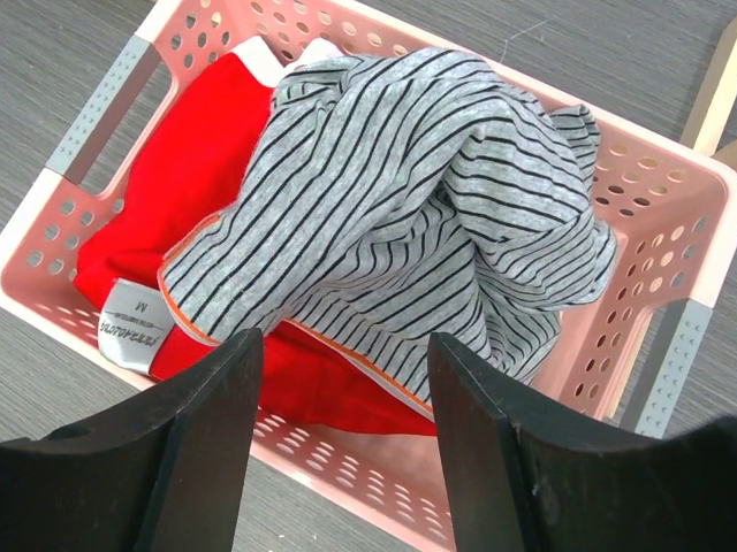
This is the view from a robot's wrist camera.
the depth at the red cloth briefs located at <181, 196>? Report lengths in millimetres. Roughly is fine.
=> ~237 mm
the depth at the pink perforated plastic basket located at <676, 230>? Report lengths in millimetres. Roughly is fine.
=> ~256 mm
the depth at the spot at pixel <314, 465>? Report lengths in millimetres. Roughly is fine.
=> ~218 mm
the depth at the grey-and-white striped cloth briefs located at <411, 196>? Report lengths in millimetres. Roughly is fine.
=> ~163 mm
the depth at the spot at pixel <101, 73>? Report lengths in millimetres. Roughly is fine.
=> ~333 mm
the depth at the spot at pixel <358, 102>? Report lengths in millimetres. Roughly is fine.
=> ~159 mm
Going by depth from the camera, is the spot at pixel <503, 107> the nearer one relative to the spot at pixel <494, 464>? Write 1 for yes and 0 for no.
=> 0
